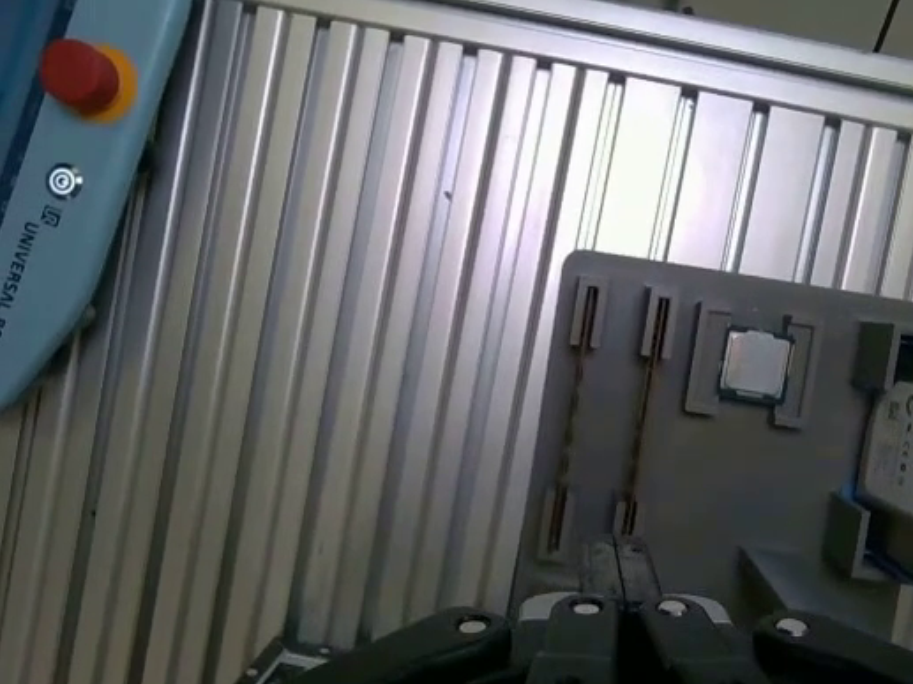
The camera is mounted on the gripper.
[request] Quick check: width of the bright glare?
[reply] approximately 1.1 inches
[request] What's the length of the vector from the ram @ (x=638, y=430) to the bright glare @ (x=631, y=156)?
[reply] approximately 5.7 inches
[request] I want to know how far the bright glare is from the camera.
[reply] approximately 14.6 inches
